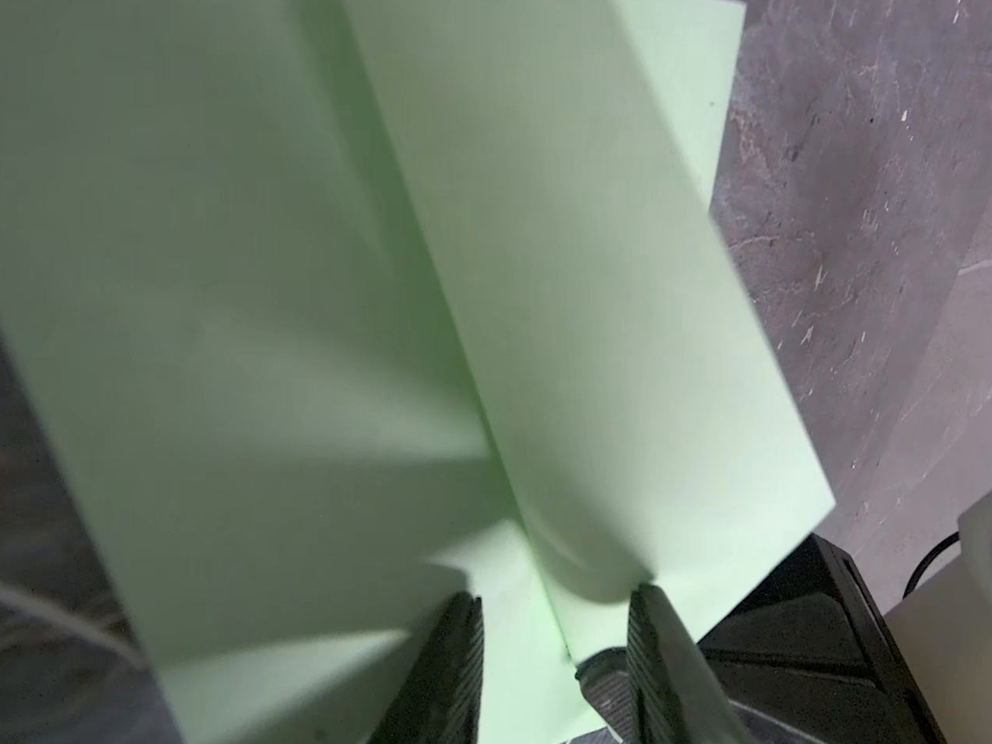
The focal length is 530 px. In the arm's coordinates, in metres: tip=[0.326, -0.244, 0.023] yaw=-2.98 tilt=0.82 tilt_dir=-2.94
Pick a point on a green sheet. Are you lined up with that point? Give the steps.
Green sheet: at (141, 106)
Spot straight below the gripper: (503, 586)
Error right in the image ≈ -0.035 m
Error up in the image ≈ 0.084 m
Image right, in the arm's axes = (cos(yaw), sin(yaw)) = (cos(-2.98), sin(-2.98)) = (-0.987, -0.161)
Image up, in the arm's axes = (-sin(yaw), cos(yaw)) = (0.161, -0.987)
Move = error right * image right + error up * image up = -0.035 * (-0.987, -0.161) + 0.084 * (0.161, -0.987) = (0.048, -0.077) m
Goal = tip + move = (0.326, -0.244) + (0.048, -0.077) = (0.374, -0.321) m
Length of the move = sqrt(0.048^2 + (-0.077)^2) = 0.091 m
Lined up (within 0.02 m)? 0.091 >= 0.02, so no
